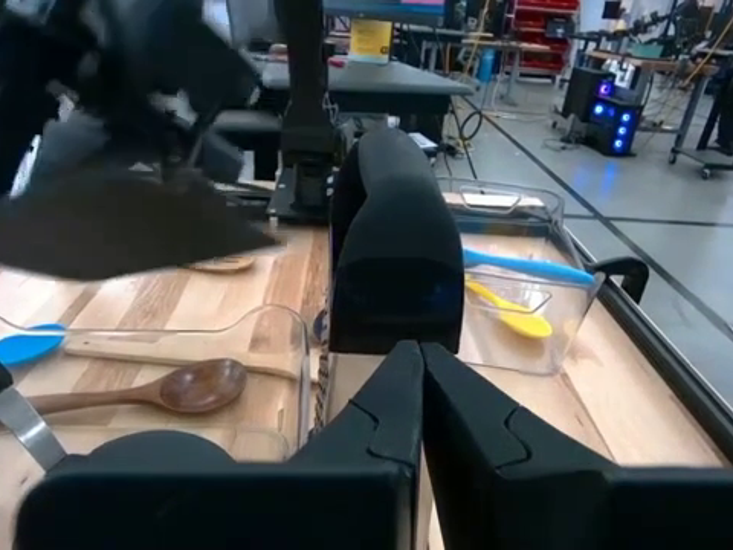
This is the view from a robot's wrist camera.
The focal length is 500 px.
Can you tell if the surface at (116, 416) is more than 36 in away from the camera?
No
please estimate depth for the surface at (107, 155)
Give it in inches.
Approx. 8.8 in
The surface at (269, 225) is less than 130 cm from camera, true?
Yes
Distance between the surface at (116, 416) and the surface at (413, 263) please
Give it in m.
Approx. 0.313 m
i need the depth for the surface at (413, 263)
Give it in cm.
Approx. 19.0 cm
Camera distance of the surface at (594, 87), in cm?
Approx. 458.4 cm
